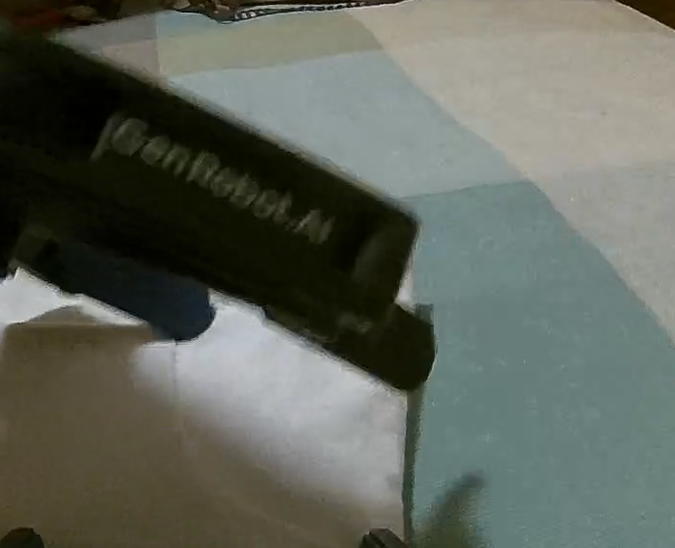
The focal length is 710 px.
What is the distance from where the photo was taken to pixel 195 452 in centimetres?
19.5

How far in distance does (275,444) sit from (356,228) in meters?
0.109

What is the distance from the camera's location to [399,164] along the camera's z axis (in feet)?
1.200

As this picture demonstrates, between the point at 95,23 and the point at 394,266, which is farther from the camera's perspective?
the point at 95,23

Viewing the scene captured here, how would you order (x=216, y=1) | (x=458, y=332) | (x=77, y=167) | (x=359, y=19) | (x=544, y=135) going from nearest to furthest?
1. (x=77, y=167)
2. (x=458, y=332)
3. (x=544, y=135)
4. (x=359, y=19)
5. (x=216, y=1)

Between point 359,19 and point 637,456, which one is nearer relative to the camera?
point 637,456

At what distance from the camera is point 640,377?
227 mm

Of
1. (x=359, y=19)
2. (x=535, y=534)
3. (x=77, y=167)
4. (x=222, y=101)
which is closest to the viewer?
(x=77, y=167)

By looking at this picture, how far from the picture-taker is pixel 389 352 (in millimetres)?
152

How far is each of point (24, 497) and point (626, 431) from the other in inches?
7.08

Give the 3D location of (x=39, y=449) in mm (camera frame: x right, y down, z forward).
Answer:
(-88, 51, 196)

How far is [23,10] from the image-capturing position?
0.734 meters

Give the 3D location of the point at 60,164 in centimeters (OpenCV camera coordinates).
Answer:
(-3.6, -1.5, 8.9)

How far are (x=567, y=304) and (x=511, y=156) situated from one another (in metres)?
0.129

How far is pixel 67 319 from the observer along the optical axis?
0.818ft

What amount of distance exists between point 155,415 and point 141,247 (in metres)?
0.116

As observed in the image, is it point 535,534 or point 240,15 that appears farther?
point 240,15

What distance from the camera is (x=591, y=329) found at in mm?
248

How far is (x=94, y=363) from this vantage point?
0.742 feet

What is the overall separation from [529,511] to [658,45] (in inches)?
20.06

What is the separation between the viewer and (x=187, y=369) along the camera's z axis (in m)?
0.222

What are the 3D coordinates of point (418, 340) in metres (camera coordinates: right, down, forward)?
(0.018, 0.014, 0.158)
